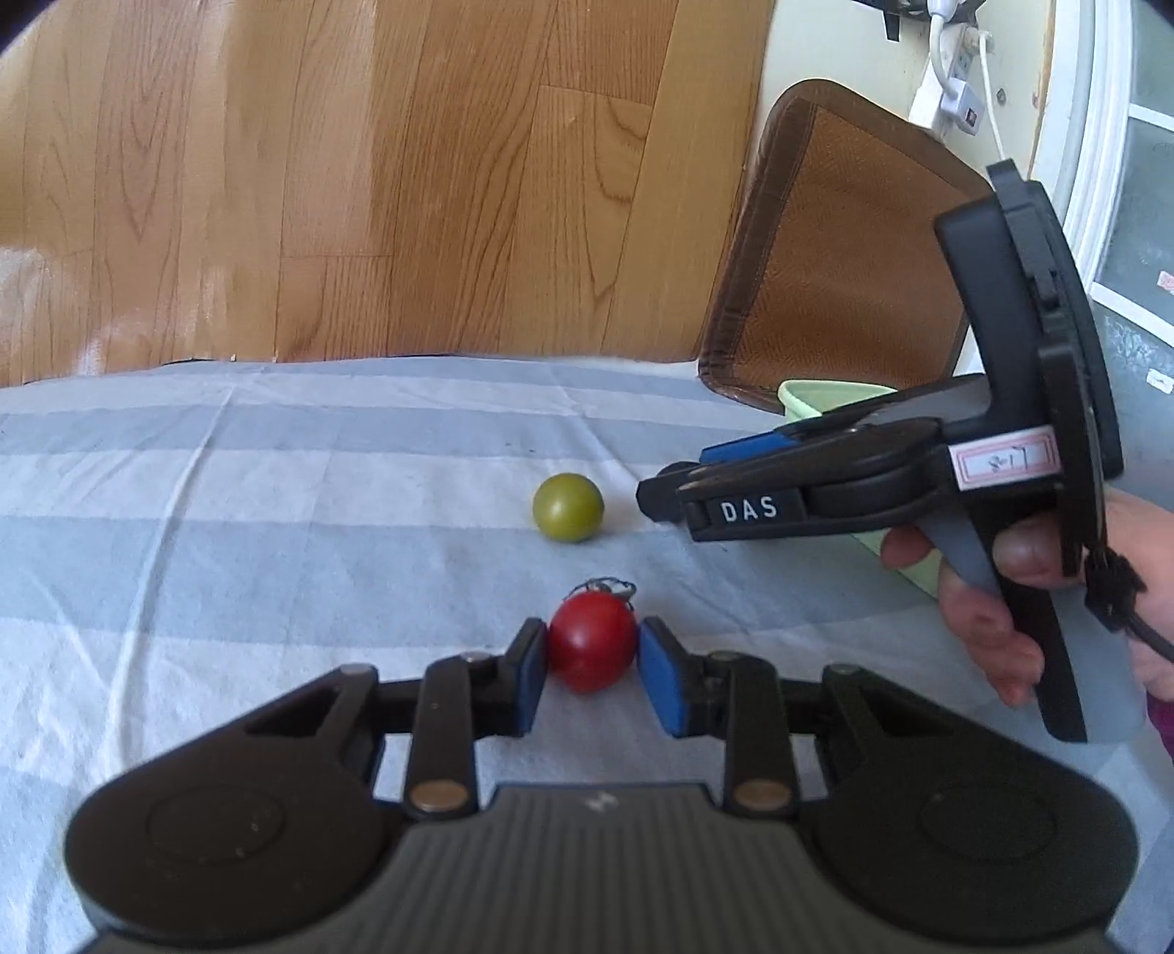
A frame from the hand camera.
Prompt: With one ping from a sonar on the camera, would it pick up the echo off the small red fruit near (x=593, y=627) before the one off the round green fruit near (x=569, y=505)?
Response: yes

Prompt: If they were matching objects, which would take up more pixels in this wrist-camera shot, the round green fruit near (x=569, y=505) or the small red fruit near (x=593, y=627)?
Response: the small red fruit

